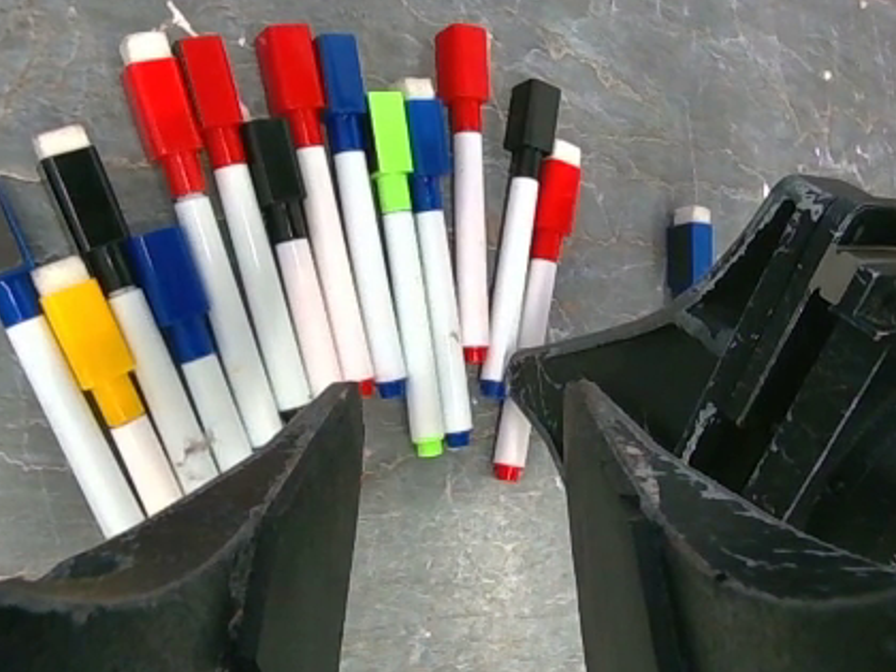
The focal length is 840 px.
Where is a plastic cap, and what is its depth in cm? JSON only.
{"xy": [391, 152], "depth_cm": 24.0}
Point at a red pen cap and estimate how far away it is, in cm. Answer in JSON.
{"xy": [201, 56], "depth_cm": 21.2}
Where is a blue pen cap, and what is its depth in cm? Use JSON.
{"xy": [165, 265], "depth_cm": 20.4}
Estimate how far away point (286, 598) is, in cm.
8.6
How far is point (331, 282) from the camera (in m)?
0.231
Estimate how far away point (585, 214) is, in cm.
29.3
